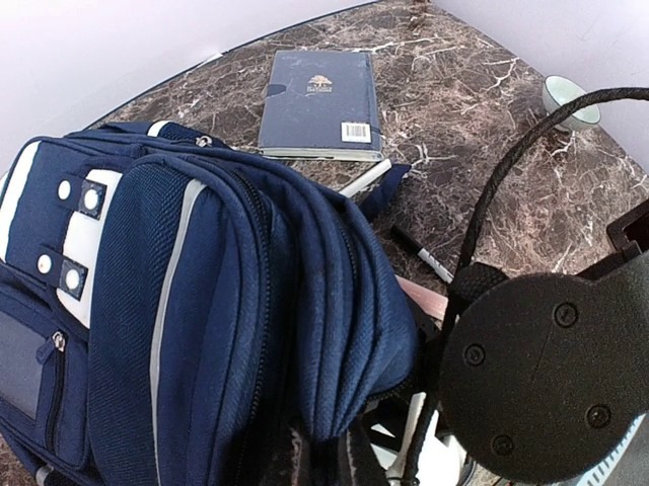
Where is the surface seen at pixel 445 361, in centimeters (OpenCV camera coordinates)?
(3.7, 3.4, 9.2)

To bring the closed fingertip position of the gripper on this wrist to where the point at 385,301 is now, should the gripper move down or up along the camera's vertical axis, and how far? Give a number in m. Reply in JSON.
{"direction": "up", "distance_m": 0.039}

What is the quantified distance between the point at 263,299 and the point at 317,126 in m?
0.363

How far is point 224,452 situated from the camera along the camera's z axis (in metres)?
0.081

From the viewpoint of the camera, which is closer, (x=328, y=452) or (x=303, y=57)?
(x=328, y=452)

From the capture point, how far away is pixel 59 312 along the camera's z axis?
0.145m

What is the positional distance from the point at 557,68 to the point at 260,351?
809 millimetres

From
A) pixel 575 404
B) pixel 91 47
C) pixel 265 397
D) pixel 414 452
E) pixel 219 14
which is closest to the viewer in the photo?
pixel 575 404

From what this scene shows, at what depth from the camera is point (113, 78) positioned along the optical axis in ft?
1.481

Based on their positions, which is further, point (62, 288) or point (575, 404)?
point (62, 288)

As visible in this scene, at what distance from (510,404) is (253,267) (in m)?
0.079

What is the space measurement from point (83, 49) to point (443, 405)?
585mm

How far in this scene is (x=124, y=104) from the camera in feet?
1.602

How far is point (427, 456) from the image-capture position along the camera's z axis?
144 millimetres

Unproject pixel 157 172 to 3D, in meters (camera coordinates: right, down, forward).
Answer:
(-0.060, -0.027, 0.121)

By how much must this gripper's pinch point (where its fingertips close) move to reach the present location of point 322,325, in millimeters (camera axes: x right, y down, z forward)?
(-1, -35, -10)

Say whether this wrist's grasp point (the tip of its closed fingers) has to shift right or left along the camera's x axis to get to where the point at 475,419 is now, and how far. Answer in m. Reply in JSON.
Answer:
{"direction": "right", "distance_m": 0.042}

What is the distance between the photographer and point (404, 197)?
1.301ft

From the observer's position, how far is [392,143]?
43.3cm

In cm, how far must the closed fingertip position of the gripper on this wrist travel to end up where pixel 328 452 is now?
1.9

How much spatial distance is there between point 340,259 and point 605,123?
72.1 cm

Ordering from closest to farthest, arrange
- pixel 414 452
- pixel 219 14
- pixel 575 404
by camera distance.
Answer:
pixel 575 404 < pixel 414 452 < pixel 219 14

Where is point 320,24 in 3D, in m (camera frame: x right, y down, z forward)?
(0.010, -0.414, 0.567)

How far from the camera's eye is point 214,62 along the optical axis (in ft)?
1.693

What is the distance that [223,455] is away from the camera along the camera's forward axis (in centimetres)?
8.1

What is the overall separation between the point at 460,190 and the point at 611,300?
36.8 centimetres
